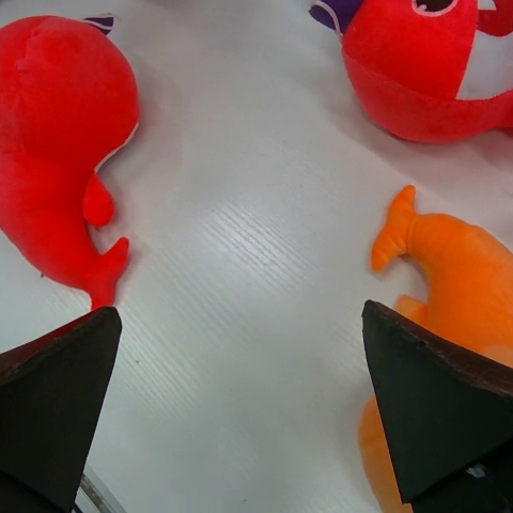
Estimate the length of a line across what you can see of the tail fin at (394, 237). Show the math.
True size ≈ 6.6 cm
Edge pixels: (380, 271), (415, 189)
Apparent size = √((415 − 380)² + (271 − 189)²) = 89 px
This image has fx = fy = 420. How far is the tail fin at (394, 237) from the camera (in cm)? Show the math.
Depth = focal length × true size ÷ apparent size = 420 × 6.6 ÷ 89 = 31.1 cm
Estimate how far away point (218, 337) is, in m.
0.32
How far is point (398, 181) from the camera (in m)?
0.32
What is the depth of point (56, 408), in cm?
10.1
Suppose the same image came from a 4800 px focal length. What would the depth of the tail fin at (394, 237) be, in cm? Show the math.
Depth = focal length × true size ÷ apparent size = 4800 × 6.6 ÷ 89 = 356.0 cm
